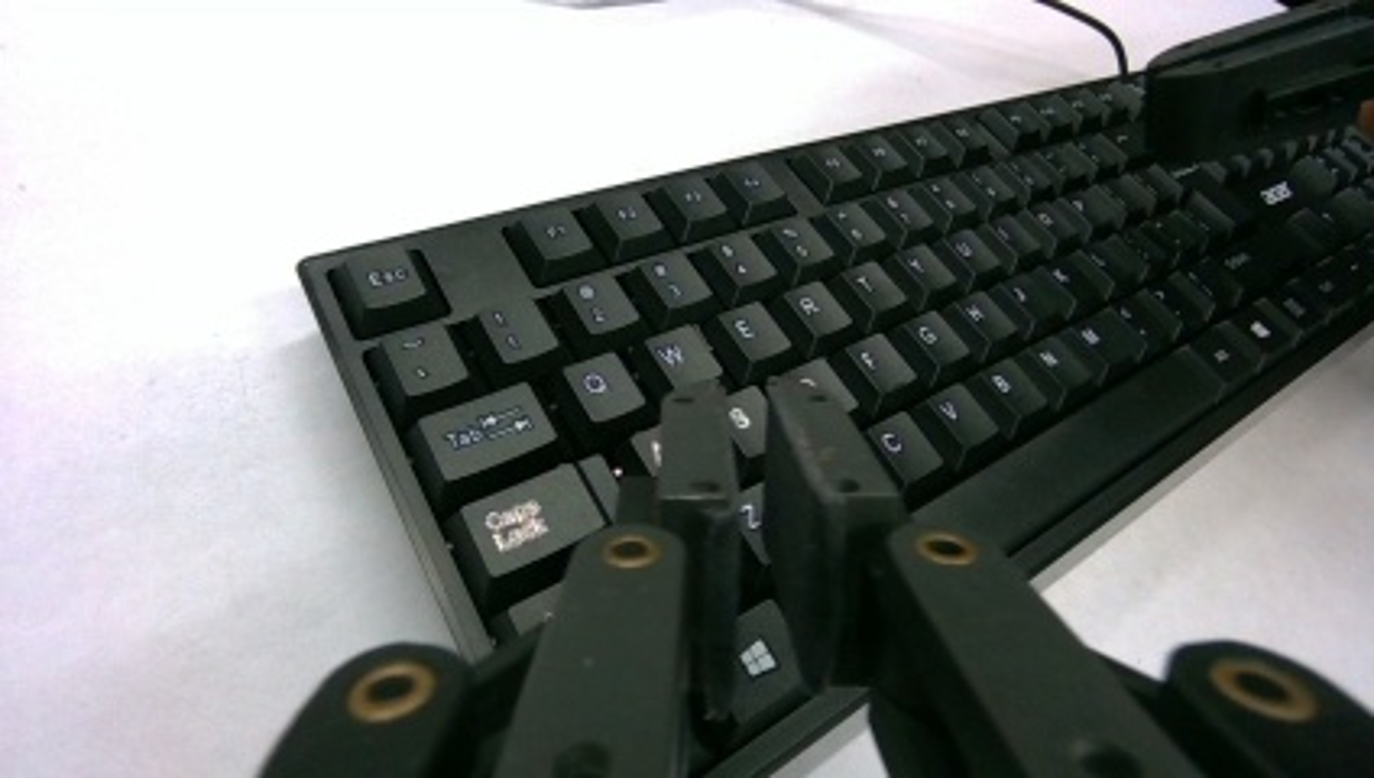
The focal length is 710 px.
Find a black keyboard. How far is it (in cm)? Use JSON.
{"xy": [1051, 299], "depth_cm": 18.8}
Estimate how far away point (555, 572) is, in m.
0.122
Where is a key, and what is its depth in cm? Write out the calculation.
Position in the image: (484, 442)
Edges: (420, 472), (547, 415)
Size in the image = √((547 - 420)² + (472 - 415)²) = 139 px
True size ≈ 2.5 cm
Distance from the camera = focal length · true size / size in the image = 710 · 2.5 / 139 = 12.8 cm
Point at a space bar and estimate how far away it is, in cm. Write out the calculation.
Position in the image: (1009, 504)
Edges: (1052, 428), (1094, 494)
Size in the image = √((1094 - 1052)² + (494 - 428)²) = 78 px
True size ≈ 1.7 cm
Distance from the camera = focal length · true size / size in the image = 710 · 1.7 / 78 = 15.5 cm
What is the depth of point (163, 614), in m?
0.118
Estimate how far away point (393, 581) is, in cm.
13.0
